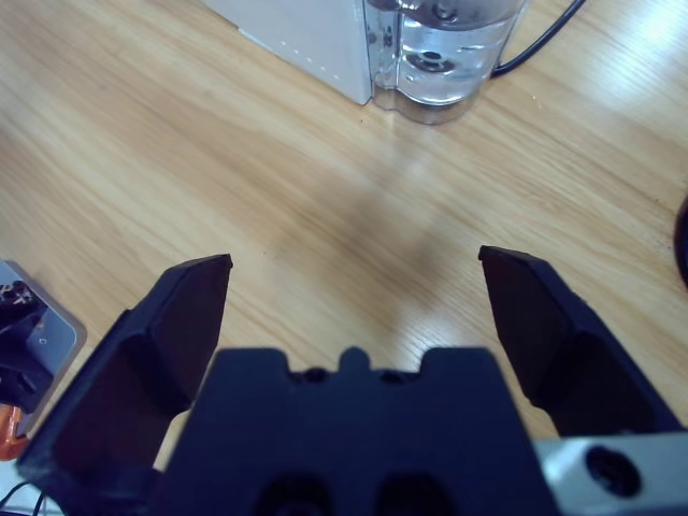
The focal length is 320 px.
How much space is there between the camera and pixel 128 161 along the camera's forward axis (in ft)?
0.857

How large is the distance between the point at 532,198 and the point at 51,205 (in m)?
0.387

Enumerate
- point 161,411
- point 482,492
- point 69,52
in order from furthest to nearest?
point 69,52
point 161,411
point 482,492

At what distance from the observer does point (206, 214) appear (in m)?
0.250

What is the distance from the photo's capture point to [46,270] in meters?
0.263

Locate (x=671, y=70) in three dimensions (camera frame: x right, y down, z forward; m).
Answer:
(0.232, -0.148, 0.219)

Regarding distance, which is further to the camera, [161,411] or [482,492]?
[161,411]

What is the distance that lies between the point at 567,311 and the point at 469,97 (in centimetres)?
18.9

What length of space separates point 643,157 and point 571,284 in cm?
10.4

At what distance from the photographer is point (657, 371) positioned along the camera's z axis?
207 mm

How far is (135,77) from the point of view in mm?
266

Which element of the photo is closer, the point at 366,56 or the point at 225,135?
the point at 366,56

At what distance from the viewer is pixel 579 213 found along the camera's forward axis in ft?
0.723

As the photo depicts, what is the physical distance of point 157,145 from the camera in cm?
25.9

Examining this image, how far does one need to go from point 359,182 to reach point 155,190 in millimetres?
165

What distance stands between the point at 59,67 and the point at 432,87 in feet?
1.091

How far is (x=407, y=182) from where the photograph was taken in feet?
0.770

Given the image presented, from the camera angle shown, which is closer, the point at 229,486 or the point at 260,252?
the point at 229,486

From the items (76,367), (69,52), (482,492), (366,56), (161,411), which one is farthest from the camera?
(69,52)

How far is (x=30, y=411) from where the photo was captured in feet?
0.791

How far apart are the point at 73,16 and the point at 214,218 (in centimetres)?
24.9

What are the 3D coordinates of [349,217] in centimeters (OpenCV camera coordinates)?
(-0.2, -4.1, 23.7)

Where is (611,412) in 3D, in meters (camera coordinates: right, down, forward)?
(0.053, 0.029, 0.065)
